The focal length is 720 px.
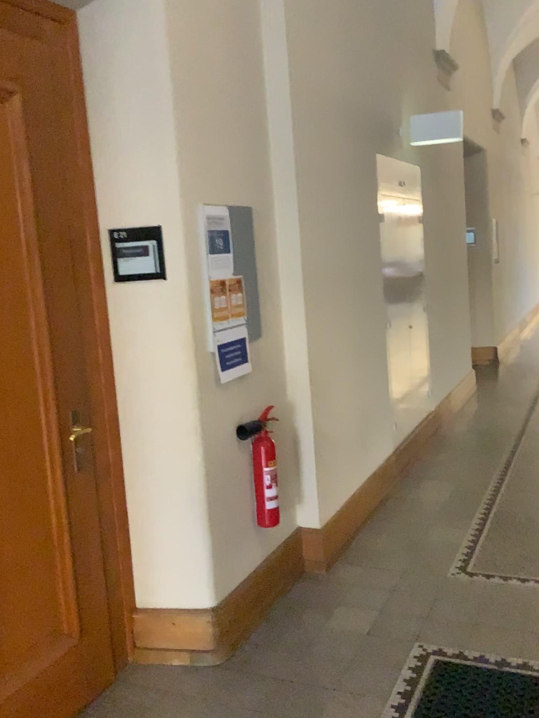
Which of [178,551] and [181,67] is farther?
[178,551]

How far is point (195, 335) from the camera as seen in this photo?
2.86 m

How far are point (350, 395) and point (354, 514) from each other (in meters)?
0.67

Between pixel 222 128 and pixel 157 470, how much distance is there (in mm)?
1470

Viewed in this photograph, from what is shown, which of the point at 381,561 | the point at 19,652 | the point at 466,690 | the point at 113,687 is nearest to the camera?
the point at 19,652

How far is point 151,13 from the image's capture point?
2.59 metres

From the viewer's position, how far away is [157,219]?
275cm

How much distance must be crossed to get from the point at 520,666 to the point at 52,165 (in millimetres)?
2505

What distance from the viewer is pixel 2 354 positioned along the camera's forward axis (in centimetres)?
234

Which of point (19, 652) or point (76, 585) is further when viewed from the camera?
point (76, 585)

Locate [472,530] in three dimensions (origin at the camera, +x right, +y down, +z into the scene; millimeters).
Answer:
(1106, 936, 3941)

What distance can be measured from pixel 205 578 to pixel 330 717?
723 millimetres

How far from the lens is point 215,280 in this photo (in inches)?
118

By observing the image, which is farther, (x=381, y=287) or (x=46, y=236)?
(x=381, y=287)

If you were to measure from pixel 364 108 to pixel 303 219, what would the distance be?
1.30 metres

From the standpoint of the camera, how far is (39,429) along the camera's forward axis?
8.16ft

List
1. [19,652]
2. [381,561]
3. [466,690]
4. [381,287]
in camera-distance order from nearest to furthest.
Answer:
[19,652] < [466,690] < [381,561] < [381,287]

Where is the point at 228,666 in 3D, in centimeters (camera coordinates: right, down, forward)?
(-16, 120, 288)

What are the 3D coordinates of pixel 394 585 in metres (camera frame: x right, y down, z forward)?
(0.59, 1.06, 3.43)

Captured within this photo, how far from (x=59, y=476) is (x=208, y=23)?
191cm

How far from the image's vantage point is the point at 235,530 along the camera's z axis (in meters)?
3.18

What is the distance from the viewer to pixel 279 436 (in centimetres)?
360

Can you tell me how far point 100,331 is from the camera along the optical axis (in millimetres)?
2820
